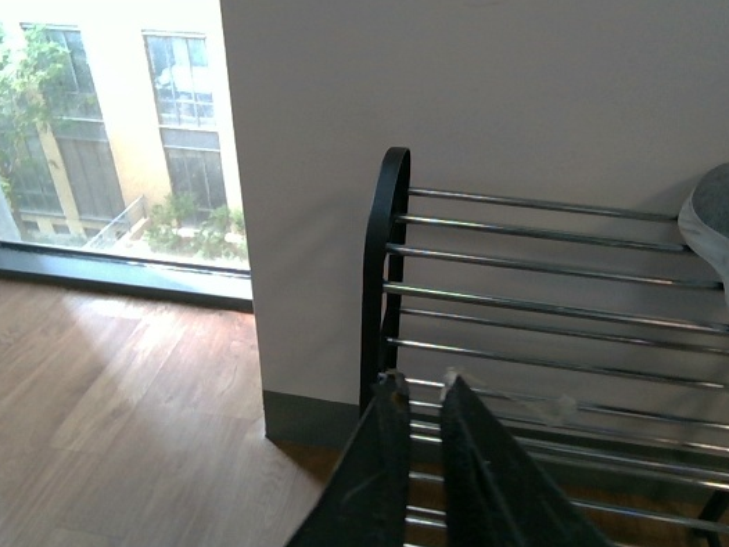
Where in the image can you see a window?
(81, 97)

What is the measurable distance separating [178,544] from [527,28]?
75.0 cm

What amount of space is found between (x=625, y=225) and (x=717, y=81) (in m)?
0.146

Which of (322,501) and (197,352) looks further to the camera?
(197,352)

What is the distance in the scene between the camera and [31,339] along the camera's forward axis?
1.102 meters

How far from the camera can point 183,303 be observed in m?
1.203

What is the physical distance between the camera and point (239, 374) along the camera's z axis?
1016mm

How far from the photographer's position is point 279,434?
872mm

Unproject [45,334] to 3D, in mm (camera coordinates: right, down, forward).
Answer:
(-646, 123, 1118)

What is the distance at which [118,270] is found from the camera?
126.6 centimetres

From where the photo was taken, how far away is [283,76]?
54.0 centimetres

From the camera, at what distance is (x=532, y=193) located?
551 mm

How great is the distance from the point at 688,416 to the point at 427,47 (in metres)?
0.520

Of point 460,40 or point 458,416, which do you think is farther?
point 460,40

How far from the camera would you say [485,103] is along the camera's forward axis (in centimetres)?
51.5

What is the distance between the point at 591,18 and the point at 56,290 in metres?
1.215

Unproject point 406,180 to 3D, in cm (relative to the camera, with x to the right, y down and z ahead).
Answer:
(3.6, -7.9, 47.0)

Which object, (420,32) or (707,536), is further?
(707,536)
